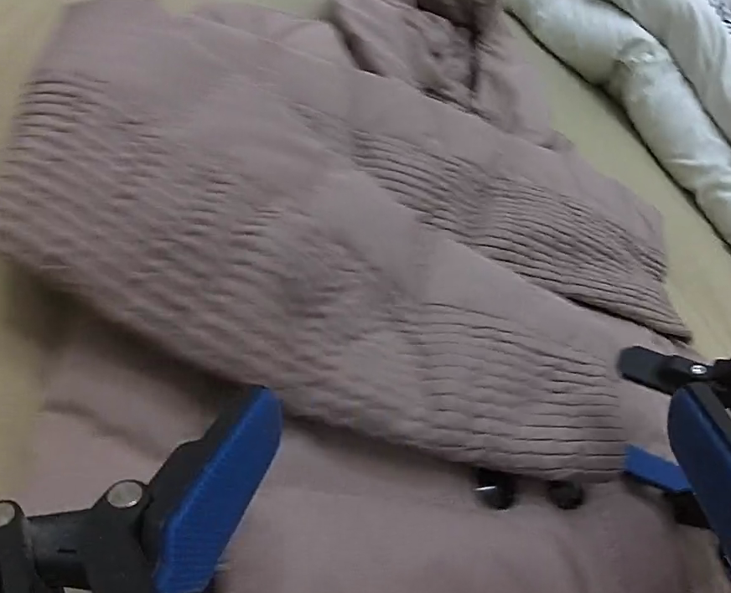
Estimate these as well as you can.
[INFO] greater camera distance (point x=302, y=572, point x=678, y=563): Point x=678, y=563.
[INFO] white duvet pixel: x=649, y=62
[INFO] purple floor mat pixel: No purple floor mat in view.
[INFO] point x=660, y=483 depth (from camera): 24 cm.
